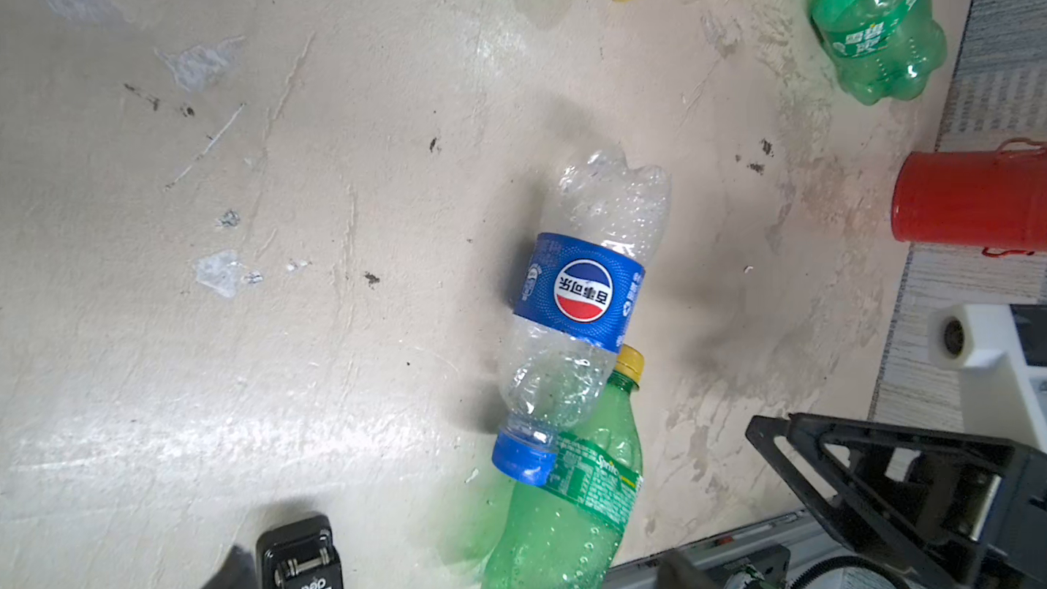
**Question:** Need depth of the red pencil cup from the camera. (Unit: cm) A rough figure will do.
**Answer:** Approximately 47 cm

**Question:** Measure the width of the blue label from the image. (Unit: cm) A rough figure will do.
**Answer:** Approximately 5 cm

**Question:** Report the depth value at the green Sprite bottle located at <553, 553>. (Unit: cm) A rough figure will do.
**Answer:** Approximately 25 cm

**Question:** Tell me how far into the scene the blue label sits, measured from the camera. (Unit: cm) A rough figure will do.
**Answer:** Approximately 22 cm

